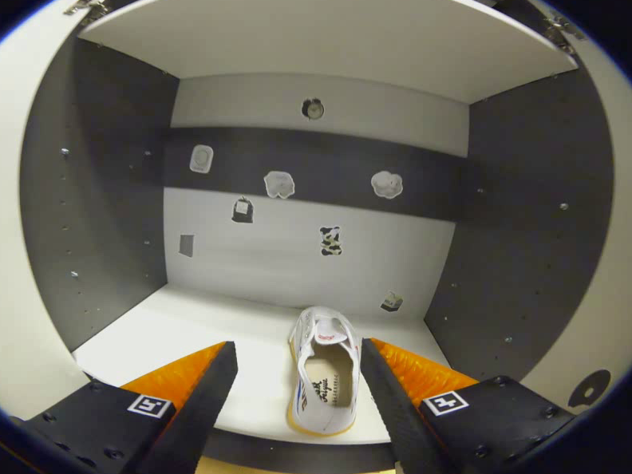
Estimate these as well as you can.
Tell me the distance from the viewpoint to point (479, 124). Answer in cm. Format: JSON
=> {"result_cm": 29.0}
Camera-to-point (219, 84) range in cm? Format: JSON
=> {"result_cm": 32.4}
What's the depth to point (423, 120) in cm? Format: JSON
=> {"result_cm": 33.1}
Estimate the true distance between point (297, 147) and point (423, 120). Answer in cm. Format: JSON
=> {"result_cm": 20.5}
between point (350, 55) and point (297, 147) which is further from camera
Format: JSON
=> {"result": "point (297, 147)"}
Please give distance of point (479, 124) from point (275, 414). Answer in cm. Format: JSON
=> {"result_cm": 49.9}
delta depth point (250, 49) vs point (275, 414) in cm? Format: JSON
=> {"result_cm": 3.2}
